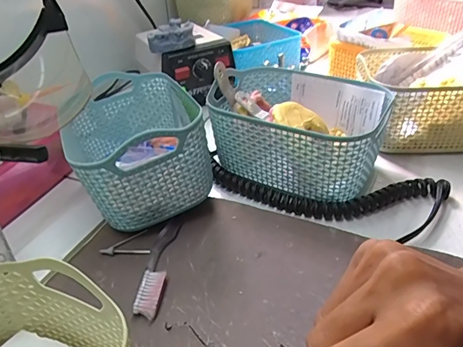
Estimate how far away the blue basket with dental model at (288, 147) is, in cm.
41.0
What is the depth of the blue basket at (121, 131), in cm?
39.0
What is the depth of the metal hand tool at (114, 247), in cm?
34.0
